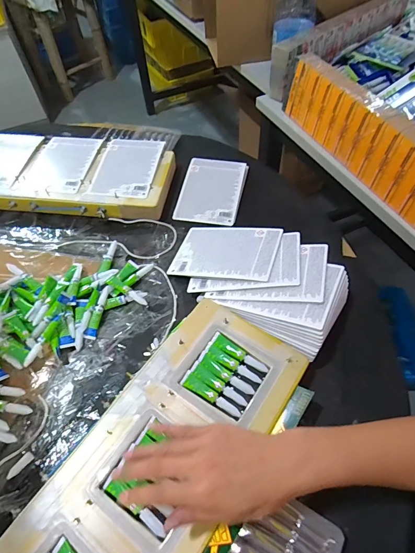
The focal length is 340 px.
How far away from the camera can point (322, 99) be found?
0.697 metres

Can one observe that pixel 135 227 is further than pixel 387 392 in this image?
Yes

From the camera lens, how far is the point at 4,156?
702 millimetres

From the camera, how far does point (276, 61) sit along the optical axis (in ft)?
2.602

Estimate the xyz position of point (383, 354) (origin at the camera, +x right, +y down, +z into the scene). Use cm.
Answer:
(26.1, 11.5, 50.4)

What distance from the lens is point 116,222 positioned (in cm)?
63.5

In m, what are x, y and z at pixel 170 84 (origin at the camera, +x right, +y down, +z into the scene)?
(-0.254, -1.306, 2.313)

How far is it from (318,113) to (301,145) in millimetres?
74

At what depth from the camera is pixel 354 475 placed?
0.981ft

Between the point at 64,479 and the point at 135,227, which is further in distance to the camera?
the point at 135,227

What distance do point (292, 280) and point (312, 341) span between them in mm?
90

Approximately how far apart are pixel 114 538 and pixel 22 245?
0.478m

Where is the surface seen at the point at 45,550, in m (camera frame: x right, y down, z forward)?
(-0.158, 0.268, 0.333)

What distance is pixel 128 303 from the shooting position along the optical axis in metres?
0.533

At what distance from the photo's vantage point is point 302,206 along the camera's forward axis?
0.611m

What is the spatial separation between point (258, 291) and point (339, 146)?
0.404 meters

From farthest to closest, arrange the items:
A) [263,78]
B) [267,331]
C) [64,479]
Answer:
[263,78]
[267,331]
[64,479]

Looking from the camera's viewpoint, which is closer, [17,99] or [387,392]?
[387,392]

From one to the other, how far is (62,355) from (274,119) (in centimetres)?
70.9

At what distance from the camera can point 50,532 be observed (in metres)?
0.339

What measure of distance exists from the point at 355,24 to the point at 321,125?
38.2cm

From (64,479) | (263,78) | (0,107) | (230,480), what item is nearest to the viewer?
(230,480)

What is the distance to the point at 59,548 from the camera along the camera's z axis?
33.4 centimetres
